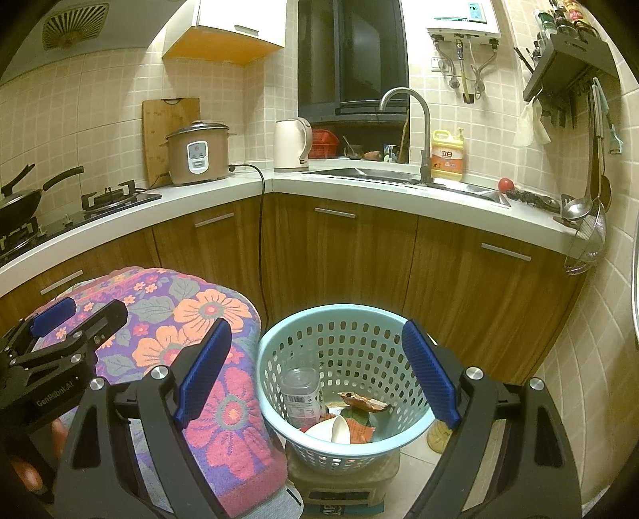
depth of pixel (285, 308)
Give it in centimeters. Maybe 105.6cm.
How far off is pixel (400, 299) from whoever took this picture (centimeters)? Estimated at 70.2cm.
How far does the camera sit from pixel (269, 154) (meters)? I'd say 1.249m.
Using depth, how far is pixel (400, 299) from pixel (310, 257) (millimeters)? Straight line: 342mm.
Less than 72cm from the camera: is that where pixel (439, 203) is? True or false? true
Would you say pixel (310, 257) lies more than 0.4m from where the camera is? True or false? true
